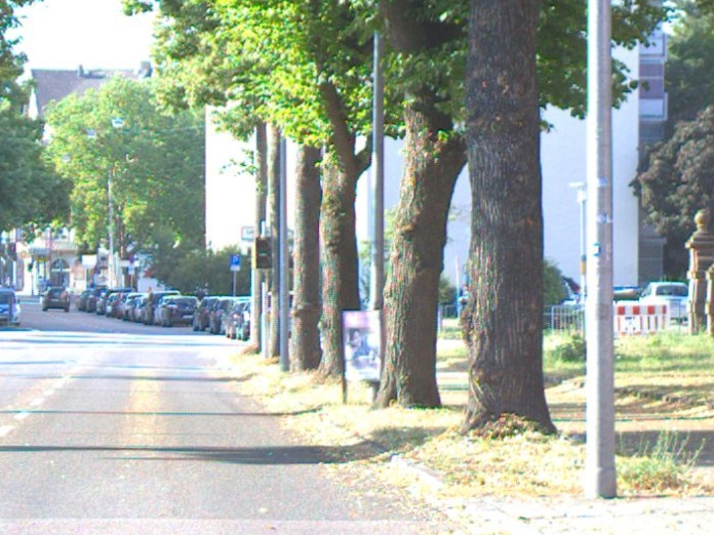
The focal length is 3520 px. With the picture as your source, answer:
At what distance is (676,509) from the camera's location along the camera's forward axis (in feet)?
67.3

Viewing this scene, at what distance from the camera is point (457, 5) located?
37.5 meters

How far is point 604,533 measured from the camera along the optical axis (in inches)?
753

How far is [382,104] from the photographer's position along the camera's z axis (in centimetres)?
4999

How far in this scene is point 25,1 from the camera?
58.7 metres

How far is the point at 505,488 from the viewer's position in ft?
76.6
